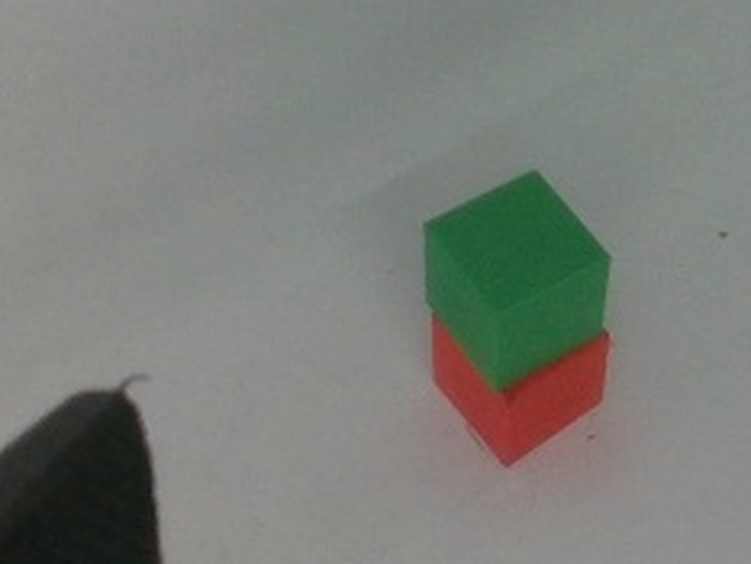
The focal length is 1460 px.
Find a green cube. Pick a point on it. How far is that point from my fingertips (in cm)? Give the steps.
Where the fingertips would meet: pixel (595, 494), depth ≈ 11.9 cm
Green cube: pixel (517, 259), depth ≈ 51.9 cm
Ahead = object depth - fingertip depth = 51.9 - 11.9 = 40.0 cm
Right of the fingertips ≈ -1.4 cm
Down from the fingertips ≈ 2.1 cm
Total distance = sqrt(ahead^2 + right^2 + down^2) = sqrt(40.0^2 + (-1.4)^2 + 2.1^2) = 40.1 cm
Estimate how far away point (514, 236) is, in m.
0.53
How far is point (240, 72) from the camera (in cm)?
74.0
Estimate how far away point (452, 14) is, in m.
0.77
